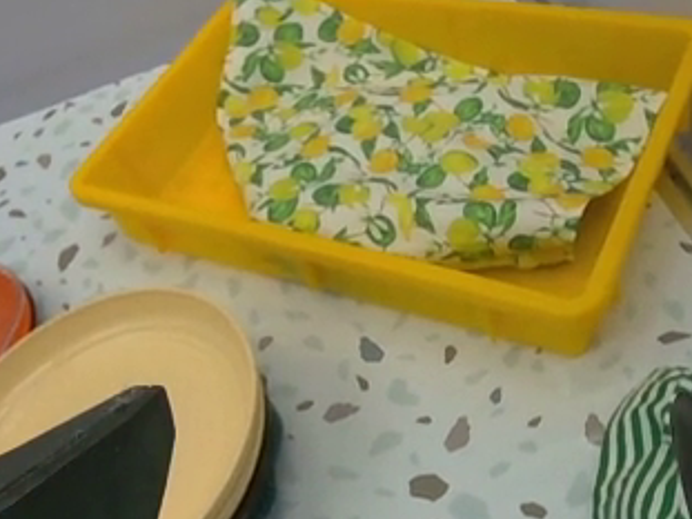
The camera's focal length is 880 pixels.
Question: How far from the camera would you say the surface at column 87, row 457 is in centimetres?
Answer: 11.6 cm

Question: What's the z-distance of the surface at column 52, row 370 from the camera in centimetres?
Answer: 52.2 cm

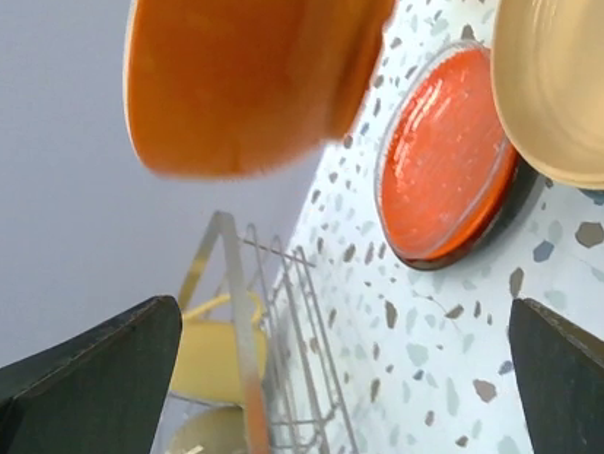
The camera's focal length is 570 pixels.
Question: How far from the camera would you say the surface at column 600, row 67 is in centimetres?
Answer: 25.2 cm

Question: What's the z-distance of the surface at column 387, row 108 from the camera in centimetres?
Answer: 53.5 cm

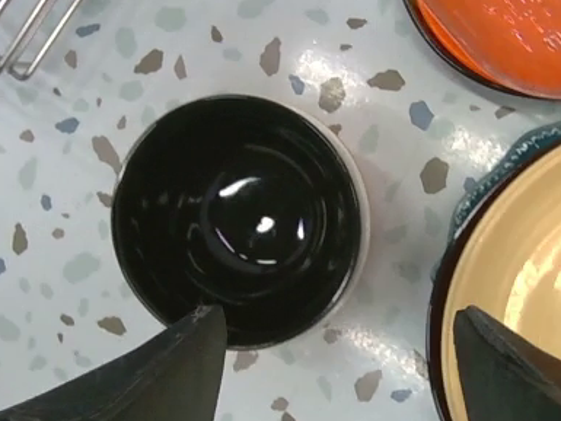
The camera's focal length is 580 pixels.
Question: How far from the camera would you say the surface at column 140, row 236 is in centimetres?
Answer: 27.2 cm

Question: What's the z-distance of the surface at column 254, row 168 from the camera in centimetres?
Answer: 29.0 cm

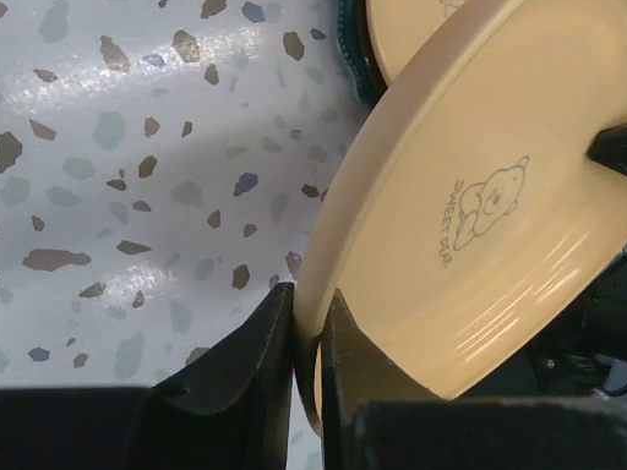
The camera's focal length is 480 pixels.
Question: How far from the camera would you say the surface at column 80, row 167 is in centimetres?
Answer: 26.0 cm

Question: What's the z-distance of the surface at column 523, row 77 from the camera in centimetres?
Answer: 14.8 cm

